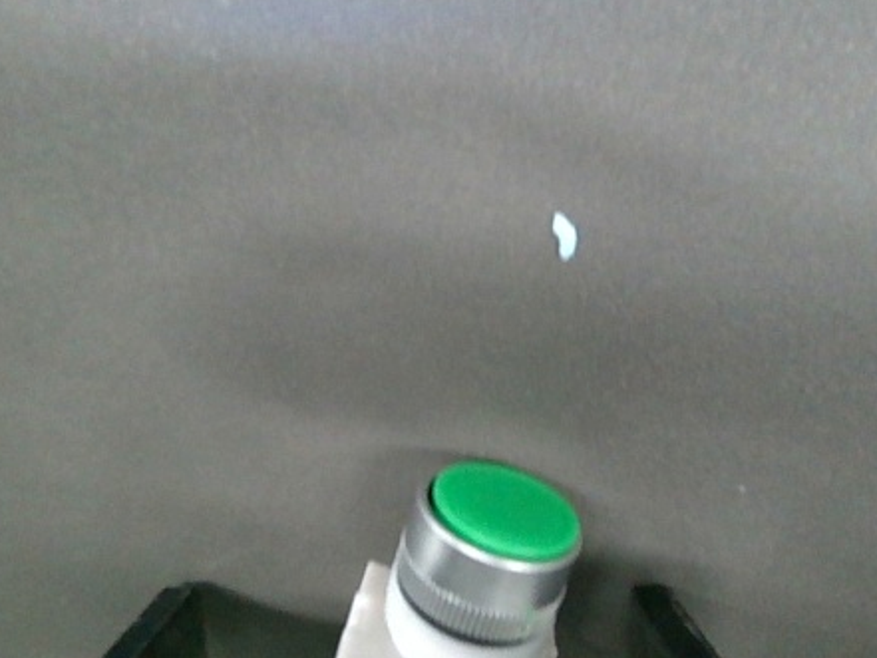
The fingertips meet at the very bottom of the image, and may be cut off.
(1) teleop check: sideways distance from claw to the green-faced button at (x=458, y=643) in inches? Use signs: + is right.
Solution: +0.3
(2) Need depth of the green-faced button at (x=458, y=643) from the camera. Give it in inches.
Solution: 4.6
